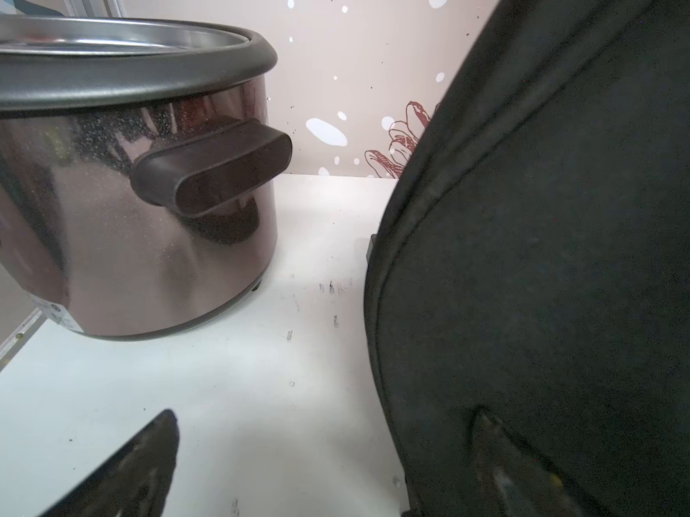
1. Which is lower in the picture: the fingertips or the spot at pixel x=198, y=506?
The spot at pixel x=198, y=506
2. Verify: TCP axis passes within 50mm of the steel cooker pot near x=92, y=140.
Nope
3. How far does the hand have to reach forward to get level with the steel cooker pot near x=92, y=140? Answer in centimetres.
6.6
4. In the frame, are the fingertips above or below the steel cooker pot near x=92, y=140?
Below
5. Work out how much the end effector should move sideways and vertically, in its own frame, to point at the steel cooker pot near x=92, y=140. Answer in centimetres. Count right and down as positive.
-9.6, -7.3
